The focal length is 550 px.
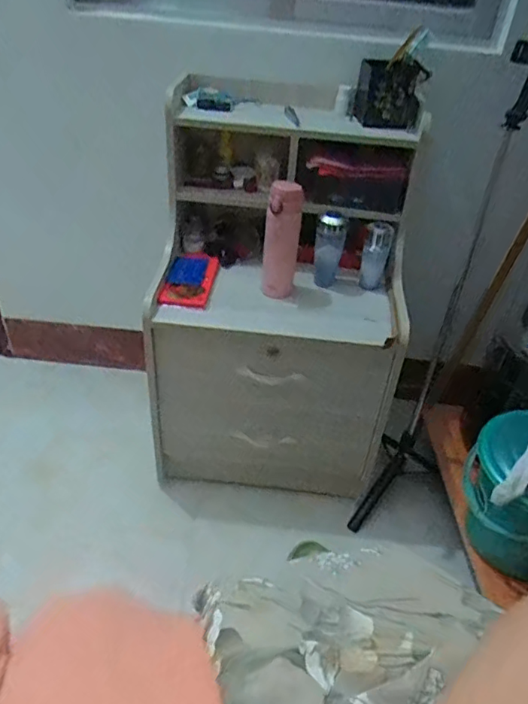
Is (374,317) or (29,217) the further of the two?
(29,217)

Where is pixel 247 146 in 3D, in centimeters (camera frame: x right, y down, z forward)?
(-3.5, -42.1, 112.2)

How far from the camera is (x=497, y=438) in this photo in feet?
3.373

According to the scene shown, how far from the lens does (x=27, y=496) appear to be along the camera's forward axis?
4.199 ft

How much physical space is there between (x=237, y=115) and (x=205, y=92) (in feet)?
0.249

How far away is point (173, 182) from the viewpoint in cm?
116.0

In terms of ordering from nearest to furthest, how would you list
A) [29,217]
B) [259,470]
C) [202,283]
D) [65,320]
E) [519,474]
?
[519,474]
[202,283]
[259,470]
[29,217]
[65,320]

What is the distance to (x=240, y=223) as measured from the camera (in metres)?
1.180

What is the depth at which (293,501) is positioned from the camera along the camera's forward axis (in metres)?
1.278

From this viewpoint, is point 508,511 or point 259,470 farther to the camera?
point 259,470

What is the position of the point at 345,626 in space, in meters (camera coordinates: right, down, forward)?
(0.080, 0.269, 0.538)

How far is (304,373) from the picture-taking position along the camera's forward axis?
3.495 ft

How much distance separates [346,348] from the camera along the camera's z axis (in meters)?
1.020

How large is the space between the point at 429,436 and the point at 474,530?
340mm

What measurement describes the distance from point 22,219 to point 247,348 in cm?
76.4

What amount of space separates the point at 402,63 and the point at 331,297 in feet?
1.475

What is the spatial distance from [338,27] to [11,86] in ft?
2.324

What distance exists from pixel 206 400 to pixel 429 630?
708 mm

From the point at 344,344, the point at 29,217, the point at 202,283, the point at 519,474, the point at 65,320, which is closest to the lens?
the point at 519,474

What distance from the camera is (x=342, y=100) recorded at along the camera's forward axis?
1106mm

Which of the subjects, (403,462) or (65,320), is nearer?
(403,462)

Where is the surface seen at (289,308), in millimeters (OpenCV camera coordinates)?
(49, -85, 1061)

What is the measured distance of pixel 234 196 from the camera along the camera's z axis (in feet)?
3.826
